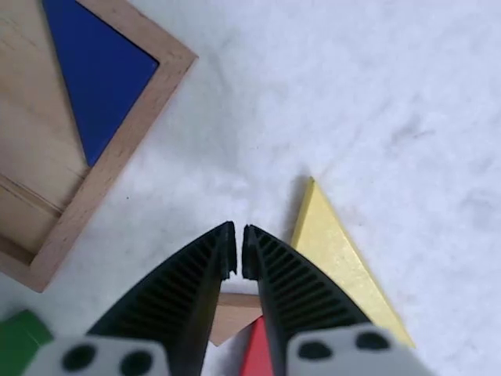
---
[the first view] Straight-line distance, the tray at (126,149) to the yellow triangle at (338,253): 9 cm.
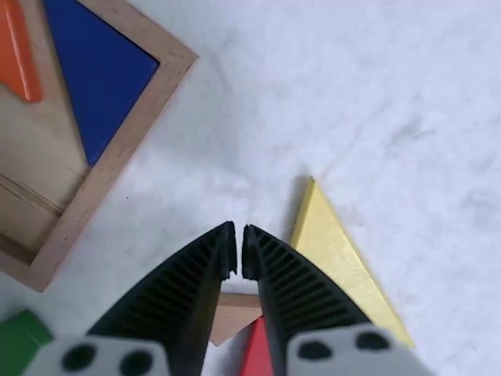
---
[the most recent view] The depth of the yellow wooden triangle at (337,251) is 15 cm.
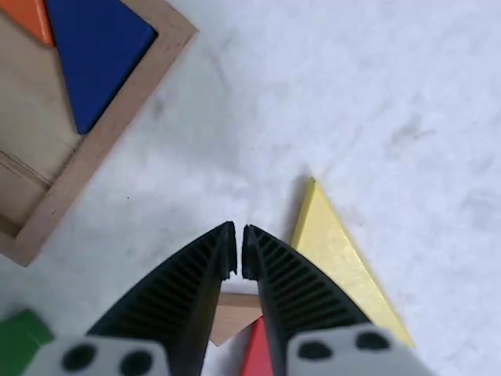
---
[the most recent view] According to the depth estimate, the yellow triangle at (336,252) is 15 cm from the camera.
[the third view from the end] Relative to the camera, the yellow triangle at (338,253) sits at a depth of 15 cm.
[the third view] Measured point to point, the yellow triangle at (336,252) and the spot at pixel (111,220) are 9 cm apart.
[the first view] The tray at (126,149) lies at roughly 13 cm from the camera.
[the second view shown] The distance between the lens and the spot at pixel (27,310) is 16 cm.
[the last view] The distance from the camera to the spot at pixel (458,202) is 15 cm.
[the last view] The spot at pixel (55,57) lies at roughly 13 cm from the camera.
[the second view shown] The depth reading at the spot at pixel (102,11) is 12 cm.
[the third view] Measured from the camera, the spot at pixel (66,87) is 13 cm away.
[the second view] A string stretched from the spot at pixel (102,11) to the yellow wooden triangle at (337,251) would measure 12 cm.
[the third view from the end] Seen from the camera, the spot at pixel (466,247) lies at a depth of 15 cm.
